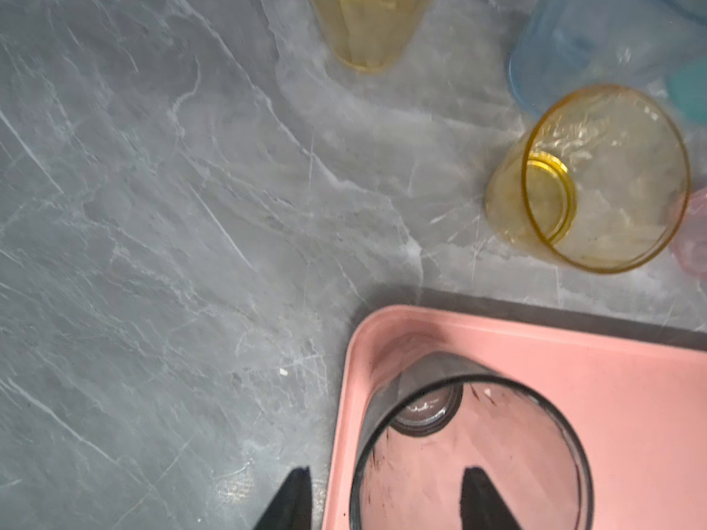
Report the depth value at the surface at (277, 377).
28.0 cm
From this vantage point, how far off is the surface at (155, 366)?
28.2 cm
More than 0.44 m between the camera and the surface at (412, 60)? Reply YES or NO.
NO
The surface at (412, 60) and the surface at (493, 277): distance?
14.9 cm
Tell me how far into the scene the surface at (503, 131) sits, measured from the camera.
27.4 cm
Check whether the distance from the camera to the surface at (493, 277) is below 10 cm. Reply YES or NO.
NO
